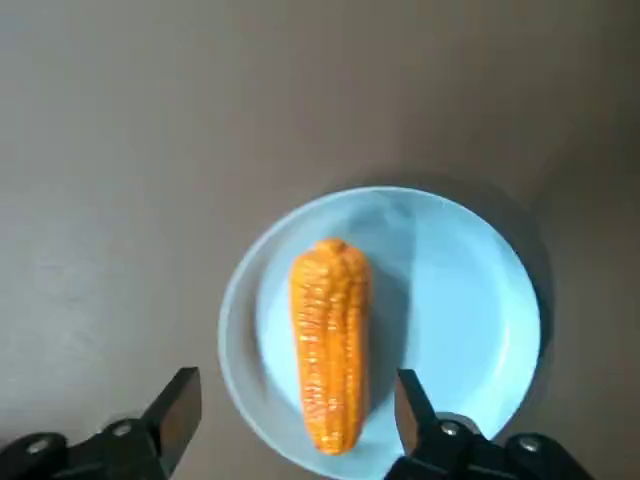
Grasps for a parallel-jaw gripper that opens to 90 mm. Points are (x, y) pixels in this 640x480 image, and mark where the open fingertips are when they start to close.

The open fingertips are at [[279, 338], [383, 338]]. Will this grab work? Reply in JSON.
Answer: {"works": true}

